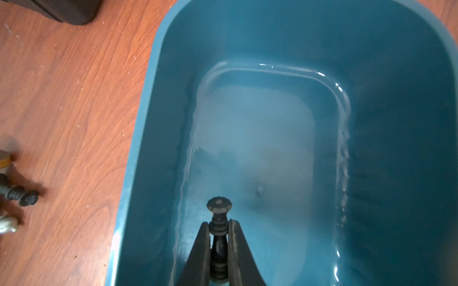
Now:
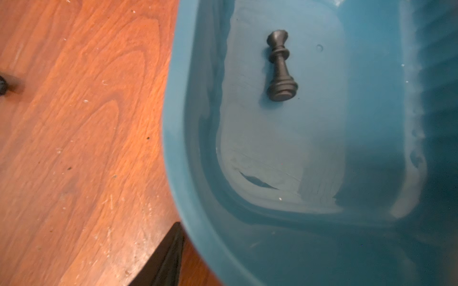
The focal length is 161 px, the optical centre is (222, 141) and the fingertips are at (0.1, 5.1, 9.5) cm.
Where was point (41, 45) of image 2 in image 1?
[59, 161]
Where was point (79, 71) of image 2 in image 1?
[84, 182]
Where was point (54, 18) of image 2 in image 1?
[69, 140]
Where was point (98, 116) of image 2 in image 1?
[96, 219]
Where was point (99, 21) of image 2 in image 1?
[99, 143]
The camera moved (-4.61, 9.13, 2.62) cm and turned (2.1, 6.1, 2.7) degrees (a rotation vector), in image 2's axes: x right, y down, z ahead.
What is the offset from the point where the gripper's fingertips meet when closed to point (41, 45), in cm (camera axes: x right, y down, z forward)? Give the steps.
In image 1: (59, 161)
Lens distortion: small
Corrected for the turn = (59, 161) rotated by (-2.1, -6.1, -2.7) degrees = (20, 179)
Shift in y = 179 - 45 = 134 px
Pixels from centre = 179 - 141 = 38 px
Depth = (focal length · move down - pixels from centre · move ahead) / shift = (161 · 9.13 - 38 · 2.62) / 134 = (1469.93 - 99.56) / 134 = 1370.37 / 134 = 10.2 cm
Right of the camera ≈ -11.6 cm
Down from the camera ≈ -5.7 cm
Offset = (right, down, depth) - fingertips = (-11.6, -5.7, 10.2) - (0.1, 5.1, 9.5) = (-11.7, -10.8, 0.7) cm
Between the fingers? no
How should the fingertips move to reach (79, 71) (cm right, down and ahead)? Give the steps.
In image 1: (84, 182)
Lens distortion: small
Corrected for the turn = (84, 182) rotated by (-2.1, -6.1, -2.7) degrees = (52, 201)
Shift in y = 201 - 71 = 130 px
Pixels from centre = 201 - 141 = 60 px
Depth = (focal length · move down - pixels from centre · move ahead) / shift = (161 · 9.13 - 60 · 2.62) / 130 = (1469.93 - 157.2) / 130 = 1312.73 / 130 = 10.1 cm
Right of the camera ≈ -9.0 cm
Down from the camera ≈ -4.1 cm
Offset = (right, down, depth) - fingertips = (-9.0, -4.1, 10.1) - (0.1, 5.1, 9.5) = (-9.1, -9.2, 0.6) cm
Between the fingers? no
